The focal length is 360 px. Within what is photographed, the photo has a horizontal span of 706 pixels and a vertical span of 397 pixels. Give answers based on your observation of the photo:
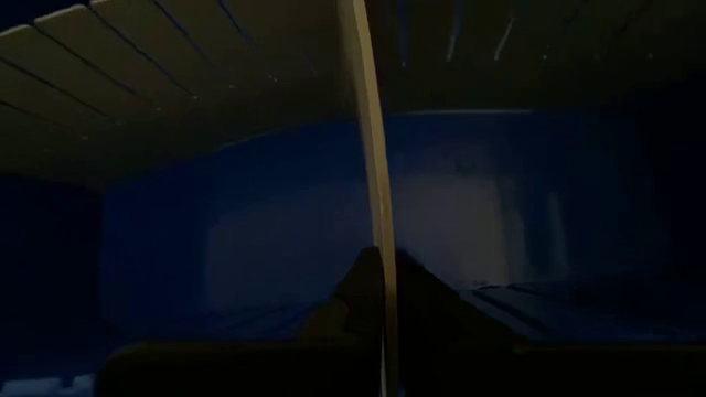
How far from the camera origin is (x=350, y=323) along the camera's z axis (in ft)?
0.203

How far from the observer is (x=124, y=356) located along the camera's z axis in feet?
0.115

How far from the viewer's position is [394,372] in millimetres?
80

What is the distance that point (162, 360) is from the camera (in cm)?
3.5

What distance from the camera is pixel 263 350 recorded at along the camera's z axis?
0.113ft

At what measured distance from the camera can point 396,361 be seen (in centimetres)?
8.1

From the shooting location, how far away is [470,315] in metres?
0.065

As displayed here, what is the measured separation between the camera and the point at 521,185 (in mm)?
228
